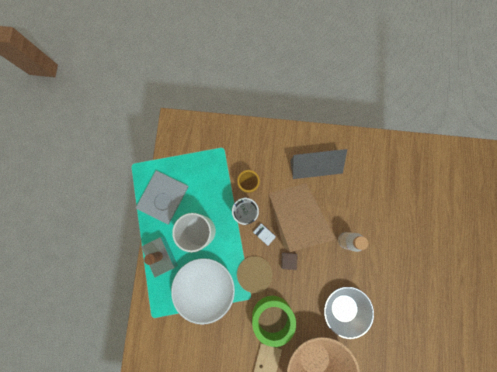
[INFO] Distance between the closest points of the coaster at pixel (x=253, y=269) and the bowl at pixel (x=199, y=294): 1.0 inches
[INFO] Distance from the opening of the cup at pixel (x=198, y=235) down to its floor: 4.2 inches
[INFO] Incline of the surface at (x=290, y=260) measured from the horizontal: 0°
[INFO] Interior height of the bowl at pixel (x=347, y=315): 1.2 inches
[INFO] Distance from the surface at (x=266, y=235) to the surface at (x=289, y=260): 3.3 inches
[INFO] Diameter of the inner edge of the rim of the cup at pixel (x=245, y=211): 2.2 inches
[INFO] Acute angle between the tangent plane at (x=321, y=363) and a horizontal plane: 0°
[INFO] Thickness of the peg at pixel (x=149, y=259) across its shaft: 0.9 inches
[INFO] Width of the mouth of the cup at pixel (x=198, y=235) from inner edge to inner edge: 3.1 inches
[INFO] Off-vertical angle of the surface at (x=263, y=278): 90°
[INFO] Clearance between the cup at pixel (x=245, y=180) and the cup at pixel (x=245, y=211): 0.7 inches
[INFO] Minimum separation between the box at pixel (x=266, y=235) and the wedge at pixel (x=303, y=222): 0.5 inches
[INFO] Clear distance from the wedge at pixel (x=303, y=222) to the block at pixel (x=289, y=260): 0.5 inches
